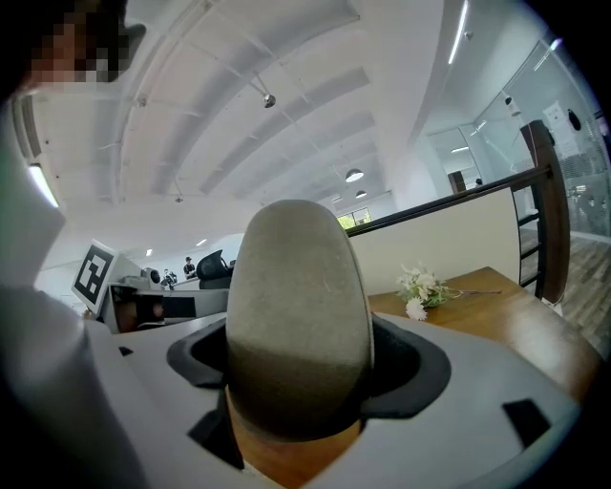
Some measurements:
> If I drew a straight line from the surface at 226,221 to the surface at 223,205, how long would it be?
From the surface at 226,221 to the surface at 223,205 it is 0.56 m.
> I'm checking: the surface at 195,164 further than 2 m from the camera? Answer yes or no.
Yes
> How much farther into the scene does the surface at 418,148 lie than the surface at 269,281?
The extra depth of the surface at 418,148 over the surface at 269,281 is 1.93 m.
> quick check: the surface at 321,193 or the surface at 223,205 closer to cam?
Of the surface at 321,193 and the surface at 223,205, the shallower in depth is the surface at 223,205.
> Tell me the distance between the surface at 321,193 and the surface at 422,286.
Going straight from the surface at 321,193 to the surface at 422,286 covers 6.12 m.
> The surface at 422,286 is how far from the camera?
From the viewpoint of this photo, the surface at 422,286 is 0.30 m away.
> Say the depth of the surface at 226,221.
The z-distance from the camera to the surface at 226,221 is 4.67 m.
> Kindly provide the distance between the surface at 269,281 and the surface at 418,148.
A string stretched from the surface at 269,281 to the surface at 418,148 would measure 3.41 m.
